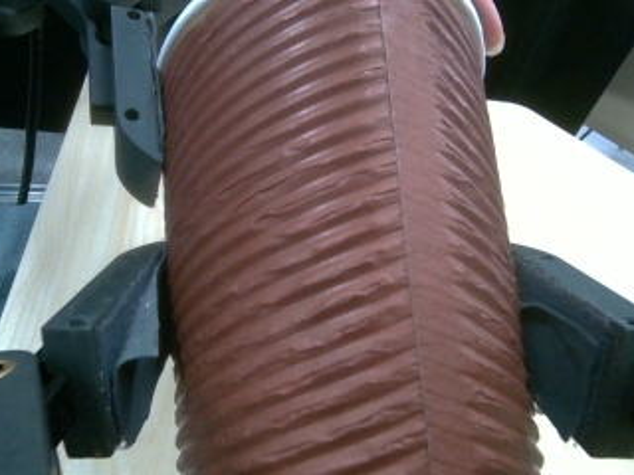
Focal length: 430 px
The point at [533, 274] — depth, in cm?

Roughly 8.0 cm

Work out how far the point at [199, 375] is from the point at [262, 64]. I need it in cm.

Roughly 4.9 cm

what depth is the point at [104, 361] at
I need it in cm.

Roughly 6.0 cm

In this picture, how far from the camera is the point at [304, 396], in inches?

Roughly 2.2 in

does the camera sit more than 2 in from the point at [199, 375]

Yep

